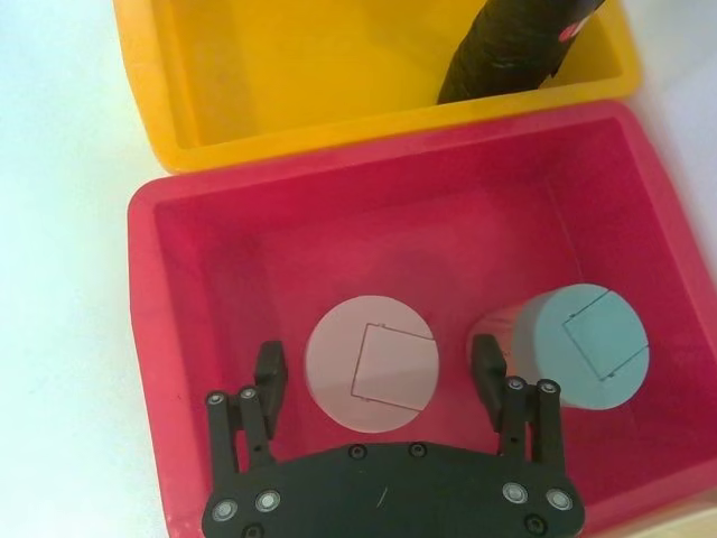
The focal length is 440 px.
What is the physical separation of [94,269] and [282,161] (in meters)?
0.130

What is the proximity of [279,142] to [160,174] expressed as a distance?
0.099 meters

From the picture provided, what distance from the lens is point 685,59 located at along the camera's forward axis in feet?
0.667

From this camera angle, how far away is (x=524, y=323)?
0.588 feet

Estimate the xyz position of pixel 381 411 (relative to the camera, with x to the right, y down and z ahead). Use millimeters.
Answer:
(7, 51, 157)

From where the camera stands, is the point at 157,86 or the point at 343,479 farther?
the point at 157,86

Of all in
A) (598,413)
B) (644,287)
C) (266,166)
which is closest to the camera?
(266,166)

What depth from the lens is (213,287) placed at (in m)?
0.237

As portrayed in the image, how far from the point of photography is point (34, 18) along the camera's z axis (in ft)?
0.853

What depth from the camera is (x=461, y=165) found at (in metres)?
0.221

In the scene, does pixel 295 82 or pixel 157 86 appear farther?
pixel 295 82

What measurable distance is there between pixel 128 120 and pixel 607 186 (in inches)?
10.48

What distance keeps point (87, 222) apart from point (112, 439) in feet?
0.381

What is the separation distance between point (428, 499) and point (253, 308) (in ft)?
0.524

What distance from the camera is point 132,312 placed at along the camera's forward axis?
165 mm

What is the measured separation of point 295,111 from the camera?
0.267m

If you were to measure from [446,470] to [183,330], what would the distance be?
114 mm

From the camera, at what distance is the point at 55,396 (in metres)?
0.222

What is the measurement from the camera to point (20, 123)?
248mm

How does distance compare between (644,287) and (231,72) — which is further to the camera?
(231,72)

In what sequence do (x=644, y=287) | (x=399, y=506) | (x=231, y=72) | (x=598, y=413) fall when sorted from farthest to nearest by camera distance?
(x=231, y=72) > (x=598, y=413) > (x=644, y=287) > (x=399, y=506)

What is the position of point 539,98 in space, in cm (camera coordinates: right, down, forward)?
(8.5, -8.1, 20.9)

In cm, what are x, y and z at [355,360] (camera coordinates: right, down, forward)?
(-0.2, 3.3, 15.9)
